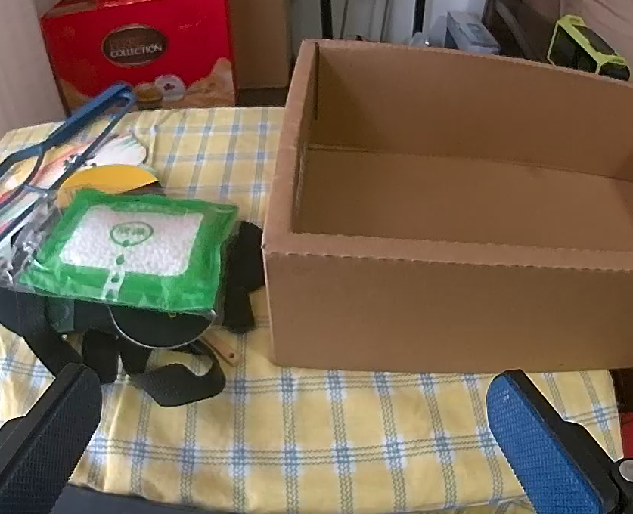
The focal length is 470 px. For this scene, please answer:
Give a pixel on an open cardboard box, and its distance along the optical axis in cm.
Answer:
(503, 224), 37.7 cm

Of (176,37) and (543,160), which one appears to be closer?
(543,160)

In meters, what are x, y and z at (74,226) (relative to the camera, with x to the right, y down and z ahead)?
(-0.181, -0.022, 0.316)

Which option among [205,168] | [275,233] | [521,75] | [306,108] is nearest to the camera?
[275,233]

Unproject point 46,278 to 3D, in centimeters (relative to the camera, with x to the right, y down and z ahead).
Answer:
(-18.1, 1.6, 27.6)

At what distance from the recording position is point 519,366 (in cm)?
28.1

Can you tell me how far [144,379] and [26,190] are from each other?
0.933ft

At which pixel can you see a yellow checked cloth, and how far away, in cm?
(366, 435), 26.1 cm

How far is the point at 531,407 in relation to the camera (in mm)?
87

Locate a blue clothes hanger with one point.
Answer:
(3, 209)

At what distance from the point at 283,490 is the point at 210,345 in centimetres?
10.9

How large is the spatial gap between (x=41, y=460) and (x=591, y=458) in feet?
0.337

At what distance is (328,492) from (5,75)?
0.632 m

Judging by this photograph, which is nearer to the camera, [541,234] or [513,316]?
[513,316]

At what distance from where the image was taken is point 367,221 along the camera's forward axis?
1.234 ft

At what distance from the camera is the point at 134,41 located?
26.53 inches

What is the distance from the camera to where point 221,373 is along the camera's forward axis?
0.885ft

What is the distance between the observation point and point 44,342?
0.891 ft

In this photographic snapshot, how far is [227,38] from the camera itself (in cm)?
69.2

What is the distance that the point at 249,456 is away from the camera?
25.0 centimetres
